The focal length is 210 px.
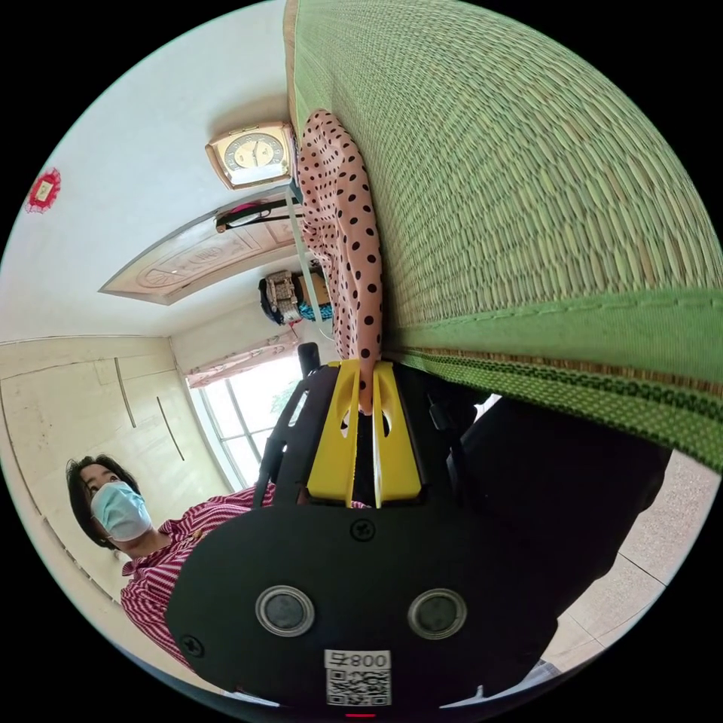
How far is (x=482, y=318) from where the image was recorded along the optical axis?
89mm

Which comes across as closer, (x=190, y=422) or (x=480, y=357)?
(x=480, y=357)

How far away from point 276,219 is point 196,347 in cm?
269.7

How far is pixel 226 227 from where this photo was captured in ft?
3.291

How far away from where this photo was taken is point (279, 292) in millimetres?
2109

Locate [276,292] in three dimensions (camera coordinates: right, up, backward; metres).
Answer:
(-0.915, 0.833, -2.099)

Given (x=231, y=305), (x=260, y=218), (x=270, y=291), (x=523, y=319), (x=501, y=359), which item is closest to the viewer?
(x=523, y=319)

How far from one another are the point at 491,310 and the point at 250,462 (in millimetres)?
4296

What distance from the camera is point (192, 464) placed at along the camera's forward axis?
2.481m

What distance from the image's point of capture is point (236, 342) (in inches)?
111.34

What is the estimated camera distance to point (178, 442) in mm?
2341

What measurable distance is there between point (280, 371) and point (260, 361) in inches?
15.24

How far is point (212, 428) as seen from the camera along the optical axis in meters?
3.170

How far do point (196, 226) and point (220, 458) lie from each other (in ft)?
11.937

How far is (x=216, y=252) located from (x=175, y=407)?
2544 mm

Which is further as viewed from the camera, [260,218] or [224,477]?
[224,477]

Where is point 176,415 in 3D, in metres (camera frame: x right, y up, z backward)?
(-2.838, -0.707, -2.479)

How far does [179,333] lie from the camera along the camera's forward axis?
266.5 cm

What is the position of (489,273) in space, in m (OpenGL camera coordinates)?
(0.057, 0.042, -0.077)

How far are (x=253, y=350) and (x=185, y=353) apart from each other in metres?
1.304

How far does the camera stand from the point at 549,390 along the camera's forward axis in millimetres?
65

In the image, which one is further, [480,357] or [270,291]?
[270,291]

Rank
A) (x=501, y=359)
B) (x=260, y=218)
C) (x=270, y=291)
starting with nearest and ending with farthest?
(x=501, y=359)
(x=260, y=218)
(x=270, y=291)
